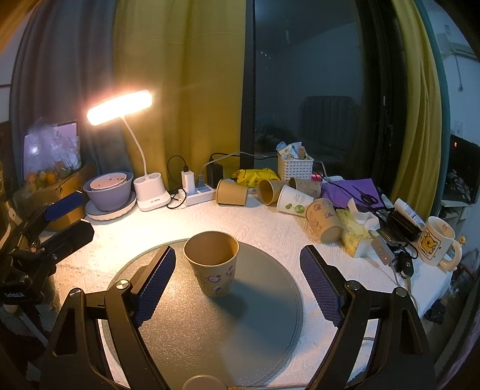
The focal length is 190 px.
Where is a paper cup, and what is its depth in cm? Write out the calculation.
Position in the image: (294, 202)
Endpoints: (288, 213), (299, 191)
Span in pixels = √((299 − 288)² + (213 − 191)²) = 25 px
Real span ≈ 5.9 cm
Depth = focal length × real span ÷ span in pixels = 190 × 5.9 ÷ 25 = 44.8 cm
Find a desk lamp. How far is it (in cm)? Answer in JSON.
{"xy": [152, 195], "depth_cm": 51.2}
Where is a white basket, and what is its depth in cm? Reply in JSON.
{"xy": [289, 168], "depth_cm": 53.0}
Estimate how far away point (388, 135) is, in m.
0.731
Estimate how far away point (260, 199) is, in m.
0.535
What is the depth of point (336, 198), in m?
0.478
